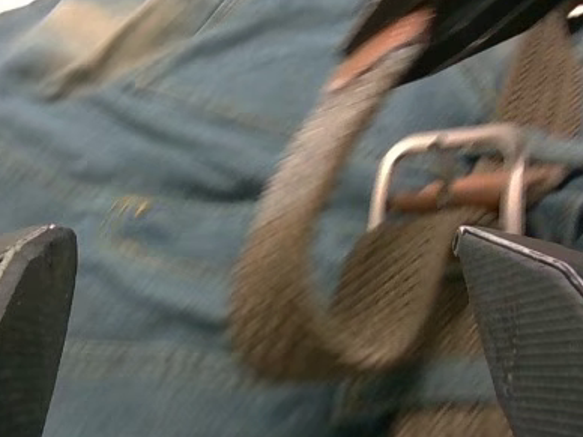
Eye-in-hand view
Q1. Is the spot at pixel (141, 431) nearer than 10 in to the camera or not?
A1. Yes.

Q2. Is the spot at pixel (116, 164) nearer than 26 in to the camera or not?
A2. Yes.

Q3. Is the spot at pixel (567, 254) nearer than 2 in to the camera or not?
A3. No.

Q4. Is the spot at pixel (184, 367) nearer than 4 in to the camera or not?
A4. No.

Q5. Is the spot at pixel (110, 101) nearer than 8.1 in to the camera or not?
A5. No.

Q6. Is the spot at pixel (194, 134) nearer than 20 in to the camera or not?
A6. Yes.

